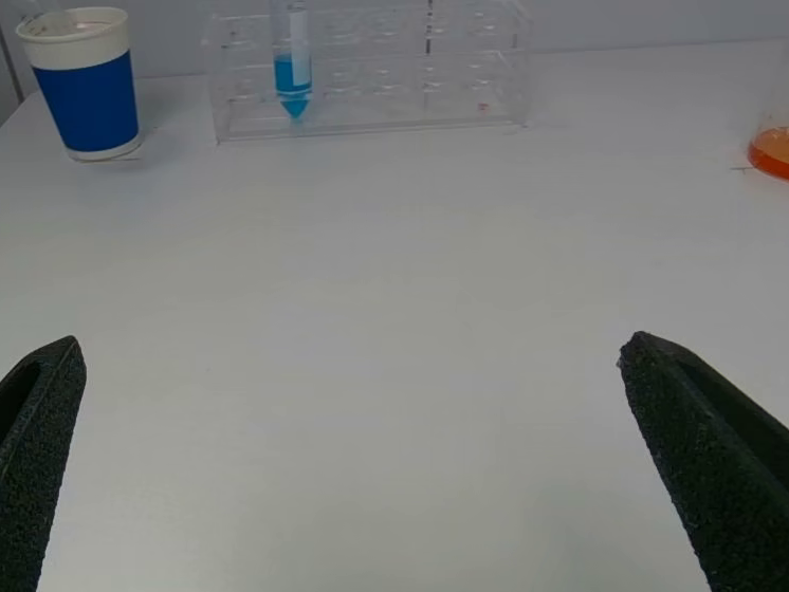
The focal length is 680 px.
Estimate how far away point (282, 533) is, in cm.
25.0
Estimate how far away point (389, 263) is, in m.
0.38
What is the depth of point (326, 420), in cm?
29.2
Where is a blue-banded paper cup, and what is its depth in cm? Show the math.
Pixel: (76, 40)
Opposite edges: (41, 89), (132, 79)
Size in the image = √((132 − 41)² + (89 − 79)²) = 92 px
Real size ≈ 6.5 cm
Distance = focal length × real size / size in the image = 680 × 6.5 / 92 = 48.0 cm
